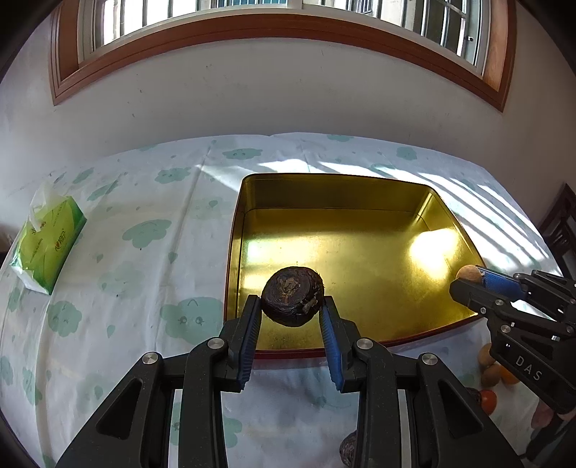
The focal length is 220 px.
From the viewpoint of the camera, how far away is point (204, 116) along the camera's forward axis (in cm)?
46.9

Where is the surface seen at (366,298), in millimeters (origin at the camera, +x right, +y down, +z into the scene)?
(70, 50, 189)

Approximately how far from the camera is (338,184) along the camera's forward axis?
0.23 meters

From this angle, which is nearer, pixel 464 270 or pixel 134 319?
pixel 464 270

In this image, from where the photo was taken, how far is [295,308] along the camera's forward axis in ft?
0.35

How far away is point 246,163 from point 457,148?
0.73 meters

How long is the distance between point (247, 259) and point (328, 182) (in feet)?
0.39

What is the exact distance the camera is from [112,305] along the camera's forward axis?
16.2 centimetres

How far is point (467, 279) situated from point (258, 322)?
15.3cm

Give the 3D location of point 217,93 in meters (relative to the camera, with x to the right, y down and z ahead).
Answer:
(-0.175, -0.367, 0.432)

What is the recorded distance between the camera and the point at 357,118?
0.51m

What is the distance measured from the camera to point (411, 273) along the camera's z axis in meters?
0.21

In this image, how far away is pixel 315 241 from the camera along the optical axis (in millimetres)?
229

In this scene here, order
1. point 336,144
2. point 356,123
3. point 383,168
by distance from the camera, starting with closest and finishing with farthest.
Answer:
point 383,168 → point 336,144 → point 356,123

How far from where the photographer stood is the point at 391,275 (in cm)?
20.6

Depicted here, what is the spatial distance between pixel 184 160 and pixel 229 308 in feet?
1.03

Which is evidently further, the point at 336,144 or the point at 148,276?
the point at 336,144

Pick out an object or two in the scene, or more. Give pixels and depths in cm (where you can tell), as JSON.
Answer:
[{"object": "tan fruit", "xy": [469, 275], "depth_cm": 12.9}, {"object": "gold tin tray", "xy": [324, 194], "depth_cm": 24.5}, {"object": "dark wrinkled round fruit", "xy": [292, 296], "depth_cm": 11.1}, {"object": "green tissue pack", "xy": [47, 239]}]
